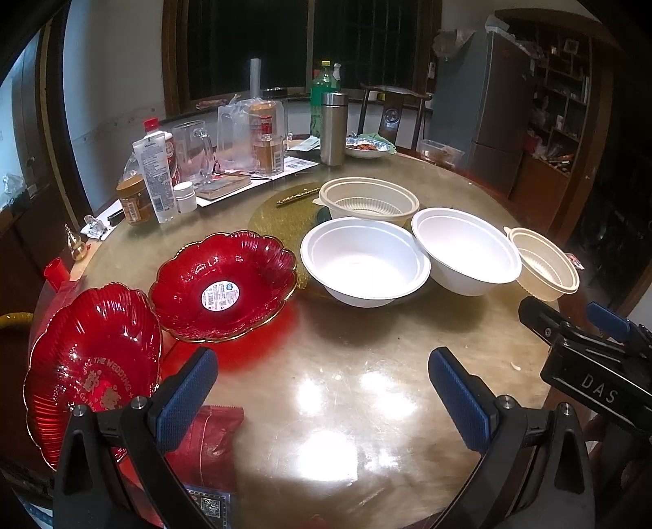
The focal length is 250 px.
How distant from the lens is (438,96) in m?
1.345

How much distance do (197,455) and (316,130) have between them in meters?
0.965

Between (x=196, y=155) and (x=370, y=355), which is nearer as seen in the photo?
(x=370, y=355)

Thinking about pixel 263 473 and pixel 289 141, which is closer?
pixel 263 473

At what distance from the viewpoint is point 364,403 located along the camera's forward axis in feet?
0.696

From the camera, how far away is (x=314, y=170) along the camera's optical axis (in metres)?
0.594

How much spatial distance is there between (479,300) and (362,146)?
0.574m

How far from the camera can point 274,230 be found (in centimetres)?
37.1

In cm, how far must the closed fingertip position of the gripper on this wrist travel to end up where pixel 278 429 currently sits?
12.5

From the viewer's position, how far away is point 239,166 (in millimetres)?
520

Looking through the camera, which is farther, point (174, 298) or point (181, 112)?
point (181, 112)

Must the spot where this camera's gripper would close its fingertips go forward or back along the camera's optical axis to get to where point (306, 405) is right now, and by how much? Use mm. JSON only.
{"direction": "forward", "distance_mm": 79}

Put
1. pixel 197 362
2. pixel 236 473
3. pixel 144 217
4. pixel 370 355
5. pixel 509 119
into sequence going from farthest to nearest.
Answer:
pixel 509 119
pixel 144 217
pixel 370 355
pixel 236 473
pixel 197 362

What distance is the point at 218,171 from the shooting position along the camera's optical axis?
0.547 metres

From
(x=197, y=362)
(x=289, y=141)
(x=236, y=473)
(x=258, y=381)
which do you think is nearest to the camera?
(x=197, y=362)

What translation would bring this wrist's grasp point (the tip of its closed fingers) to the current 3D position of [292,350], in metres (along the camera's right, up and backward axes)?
(-0.032, -0.043, -0.121)

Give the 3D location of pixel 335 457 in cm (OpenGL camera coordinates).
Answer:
(1.1, -15.5, -17.4)

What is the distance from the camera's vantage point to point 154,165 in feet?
1.024

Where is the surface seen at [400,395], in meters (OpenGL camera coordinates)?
(0.075, -0.117, -0.217)

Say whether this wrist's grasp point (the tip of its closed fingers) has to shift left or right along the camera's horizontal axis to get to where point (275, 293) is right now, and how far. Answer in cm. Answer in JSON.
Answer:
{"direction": "left", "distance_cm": 4.7}

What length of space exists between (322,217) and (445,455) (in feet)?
1.197

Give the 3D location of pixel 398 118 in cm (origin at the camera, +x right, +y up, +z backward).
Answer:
(45.2, 94.5, -125.0)

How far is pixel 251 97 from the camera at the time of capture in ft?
4.001

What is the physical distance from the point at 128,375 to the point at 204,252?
17.0cm

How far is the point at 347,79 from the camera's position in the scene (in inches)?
54.34

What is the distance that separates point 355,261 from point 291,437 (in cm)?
20.5

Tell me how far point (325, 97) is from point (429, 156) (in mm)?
489
